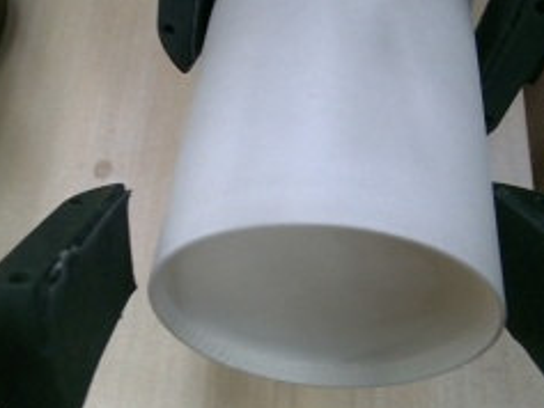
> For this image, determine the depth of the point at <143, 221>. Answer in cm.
It's roughly 16.6 centimetres from the lens.
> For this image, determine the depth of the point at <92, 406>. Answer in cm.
It's roughly 14.9 centimetres from the lens.
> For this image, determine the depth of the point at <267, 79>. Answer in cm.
It's roughly 7.7 centimetres from the lens.
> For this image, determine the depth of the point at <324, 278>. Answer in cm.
It's roughly 8.1 centimetres from the lens.
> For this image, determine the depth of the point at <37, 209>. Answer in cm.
It's roughly 16.4 centimetres from the lens.
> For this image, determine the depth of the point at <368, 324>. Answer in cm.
It's roughly 8.8 centimetres from the lens.
